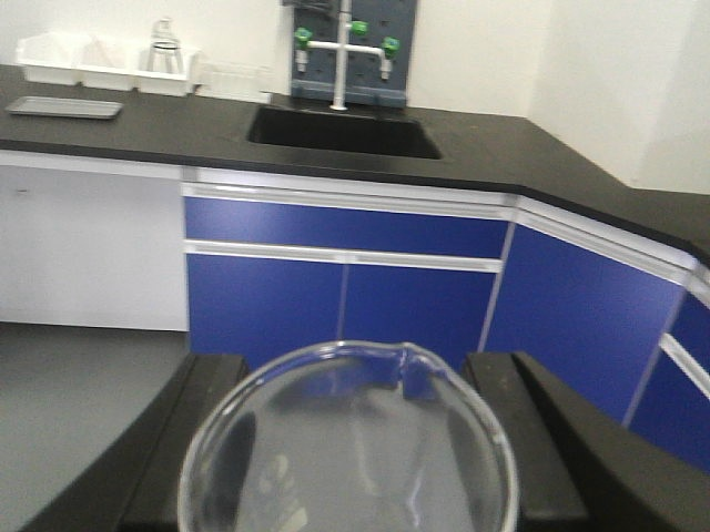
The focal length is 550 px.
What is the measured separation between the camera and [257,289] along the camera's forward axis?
4.454ft

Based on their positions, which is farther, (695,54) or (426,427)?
(695,54)

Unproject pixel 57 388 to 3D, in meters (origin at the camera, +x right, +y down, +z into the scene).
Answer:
(-0.835, 0.391, 1.547)

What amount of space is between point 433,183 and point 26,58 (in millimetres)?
1219

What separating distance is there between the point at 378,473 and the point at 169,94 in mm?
1715

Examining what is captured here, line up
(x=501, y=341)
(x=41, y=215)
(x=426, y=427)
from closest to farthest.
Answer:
(x=426, y=427) < (x=501, y=341) < (x=41, y=215)

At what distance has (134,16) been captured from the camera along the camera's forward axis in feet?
5.644

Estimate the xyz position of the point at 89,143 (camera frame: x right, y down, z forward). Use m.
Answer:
(-0.568, -0.226, 1.177)

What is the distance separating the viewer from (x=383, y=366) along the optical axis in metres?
0.108

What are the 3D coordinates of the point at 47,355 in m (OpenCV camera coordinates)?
(-0.930, 0.321, 1.667)

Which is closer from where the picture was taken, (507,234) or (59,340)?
(507,234)

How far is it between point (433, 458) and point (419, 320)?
1350 millimetres

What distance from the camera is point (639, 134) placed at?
1299 mm

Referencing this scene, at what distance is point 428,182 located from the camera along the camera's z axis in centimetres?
124.9

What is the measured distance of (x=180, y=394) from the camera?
10.4 centimetres

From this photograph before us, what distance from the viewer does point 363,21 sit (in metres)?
1.733

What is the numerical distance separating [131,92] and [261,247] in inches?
27.51

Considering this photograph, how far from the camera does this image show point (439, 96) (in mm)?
1898

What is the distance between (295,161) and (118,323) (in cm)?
93.9

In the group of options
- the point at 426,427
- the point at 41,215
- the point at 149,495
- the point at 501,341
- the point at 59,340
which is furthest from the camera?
the point at 59,340

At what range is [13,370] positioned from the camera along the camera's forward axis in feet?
5.230

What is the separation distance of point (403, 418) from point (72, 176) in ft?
5.489

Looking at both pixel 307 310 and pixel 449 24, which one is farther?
pixel 449 24
